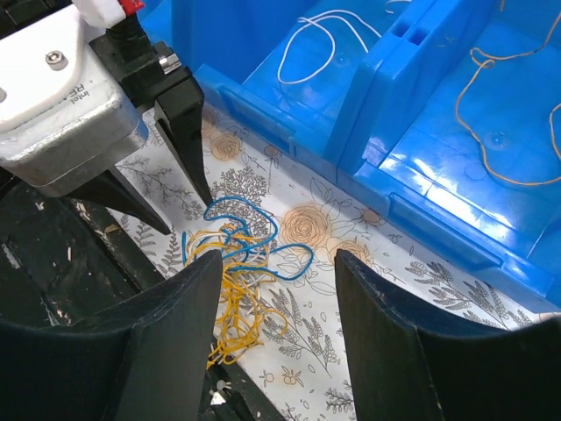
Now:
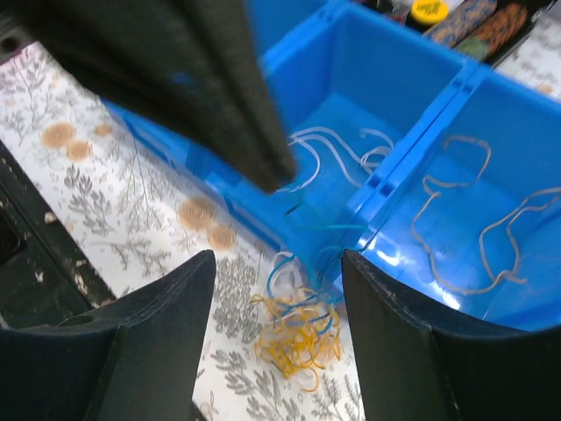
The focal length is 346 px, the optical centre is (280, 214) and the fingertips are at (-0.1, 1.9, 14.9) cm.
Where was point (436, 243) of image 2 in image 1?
[489, 131]
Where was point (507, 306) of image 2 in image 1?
out of view
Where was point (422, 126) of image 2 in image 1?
out of view
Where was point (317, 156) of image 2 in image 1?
[332, 38]
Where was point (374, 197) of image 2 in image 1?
[401, 47]
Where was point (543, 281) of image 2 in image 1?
out of view
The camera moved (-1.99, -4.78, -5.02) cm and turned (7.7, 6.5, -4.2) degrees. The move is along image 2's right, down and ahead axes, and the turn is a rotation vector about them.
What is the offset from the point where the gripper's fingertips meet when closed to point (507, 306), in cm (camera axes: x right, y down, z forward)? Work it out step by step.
Same point in image 1: out of view, so can't triangulate
Depth by eye ≈ 28.9 cm
Right of the camera ≈ 19.3 cm
Down from the camera ≈ 7.8 cm
From the fingertips = (right, down, depth) − fingertips = (19.3, 7.8, 28.9) − (-0.1, 1.9, 14.9) = (19.4, 5.9, 14.0) cm
Would closing now pinch that exact spot? no
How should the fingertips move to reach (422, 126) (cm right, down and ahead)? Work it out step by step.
Same point in image 1: out of view, so can't triangulate
Depth by eye ≈ 28.2 cm
Right of the camera = (x − centre x) × depth ÷ focal length = (422 − 280) × 28.2 ÷ 346 = 11.6 cm
Down from the camera = (y − centre y) × depth ÷ focal length = (126 − 214) × 28.2 ÷ 346 = -7.2 cm
From the fingertips = (right, down, depth) − fingertips = (11.6, -7.2, 28.2) − (-0.1, 1.9, 14.9) = (11.7, -9.1, 13.3) cm
Would closing now pinch that exact spot? no
